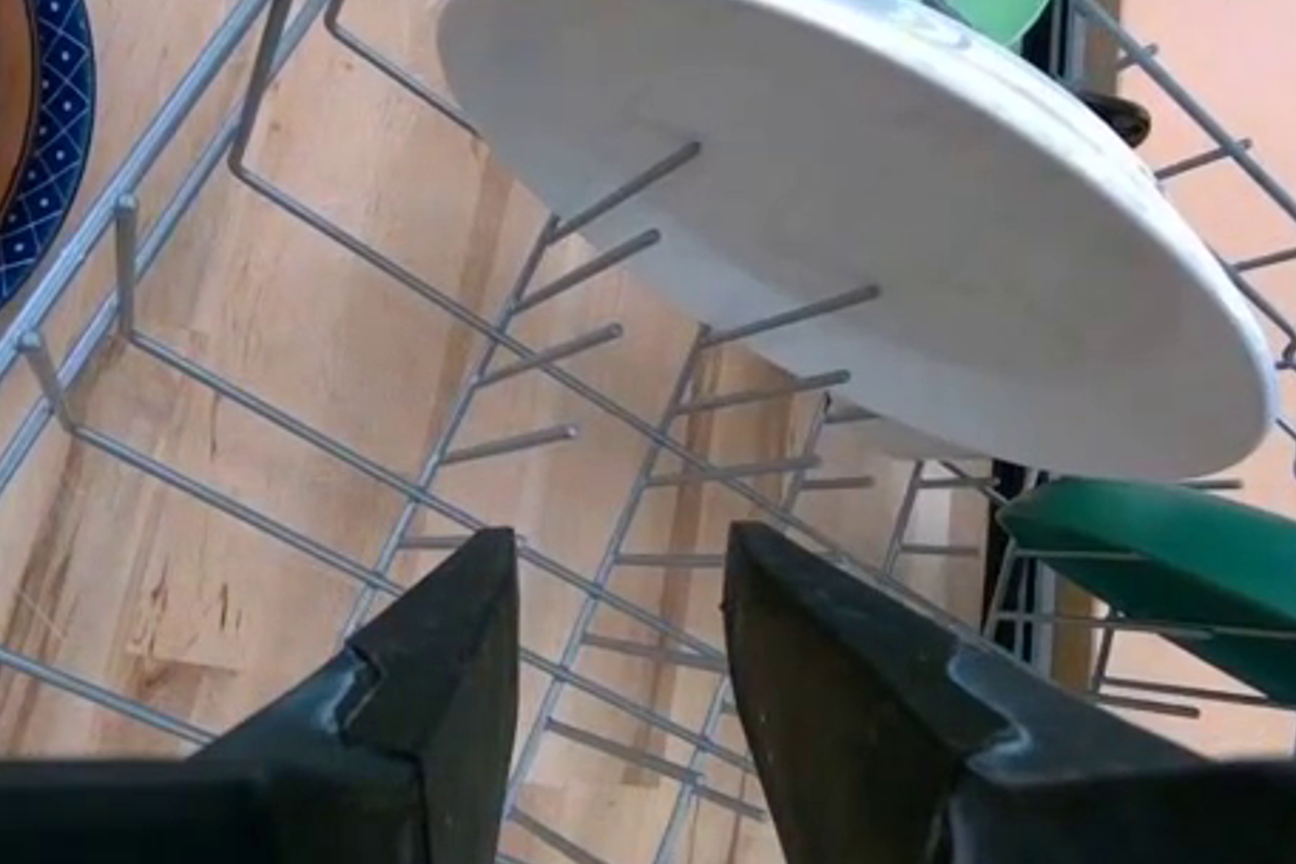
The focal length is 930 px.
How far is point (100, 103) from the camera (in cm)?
32.8
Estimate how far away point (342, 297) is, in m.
0.36
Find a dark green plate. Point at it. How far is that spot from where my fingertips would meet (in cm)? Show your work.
Where the fingertips would meet: pixel (621, 581), depth ~ 10.9 cm
Dark green plate: pixel (1237, 567), depth ~ 27.0 cm
Ahead = object depth - fingertip depth = 27.0 - 10.9 = 16.1 cm
Right of the fingertips ~ 19.8 cm
Down from the fingertips ~ 2.4 cm
Straight-line distance = sqrt(ahead**2 + right**2 + down**2) = sqrt(16.1**2 + 19.8**2 + 2.4**2) = 25.6 cm
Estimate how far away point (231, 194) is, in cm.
34.4
